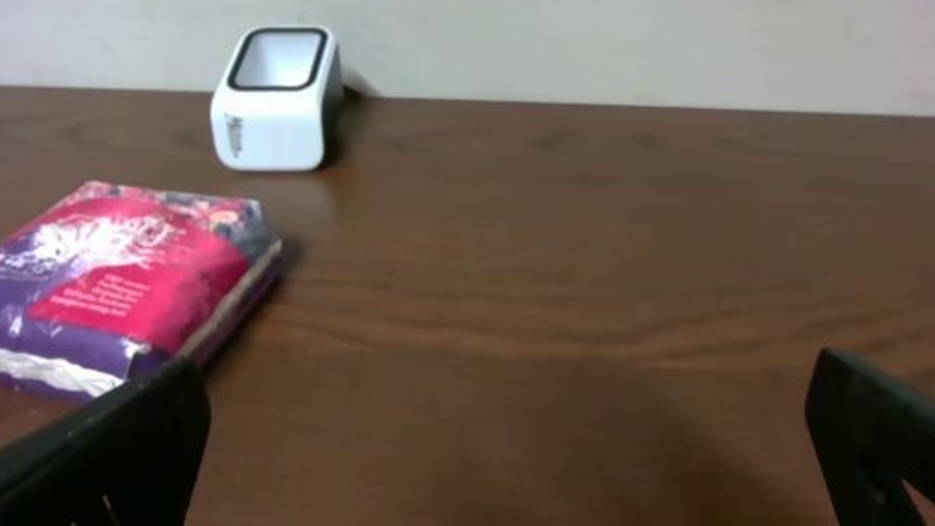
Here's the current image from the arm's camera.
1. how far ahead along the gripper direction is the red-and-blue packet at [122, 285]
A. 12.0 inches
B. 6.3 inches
B
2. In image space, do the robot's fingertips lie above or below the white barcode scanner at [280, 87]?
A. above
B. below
B
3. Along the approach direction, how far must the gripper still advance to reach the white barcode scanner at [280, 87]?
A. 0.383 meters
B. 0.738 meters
A
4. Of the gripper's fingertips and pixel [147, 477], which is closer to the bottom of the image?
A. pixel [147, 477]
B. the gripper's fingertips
A
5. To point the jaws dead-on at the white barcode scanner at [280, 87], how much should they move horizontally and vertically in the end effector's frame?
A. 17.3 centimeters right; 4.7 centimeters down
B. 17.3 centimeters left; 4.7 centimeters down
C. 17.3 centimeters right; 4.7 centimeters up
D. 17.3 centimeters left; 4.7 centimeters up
B
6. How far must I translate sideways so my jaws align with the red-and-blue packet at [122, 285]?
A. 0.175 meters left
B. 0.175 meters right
A
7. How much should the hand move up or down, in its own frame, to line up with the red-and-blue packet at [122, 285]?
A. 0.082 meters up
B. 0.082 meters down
B
